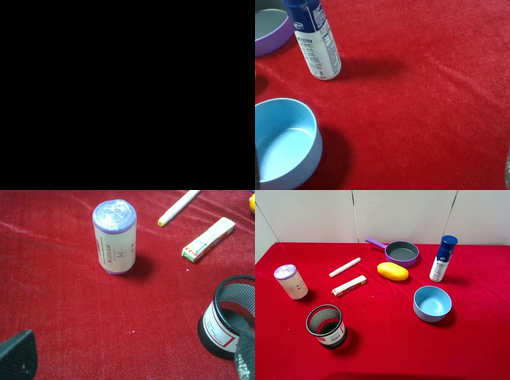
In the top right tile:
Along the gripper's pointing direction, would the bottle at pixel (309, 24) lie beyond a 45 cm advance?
no
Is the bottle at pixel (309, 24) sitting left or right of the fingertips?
left
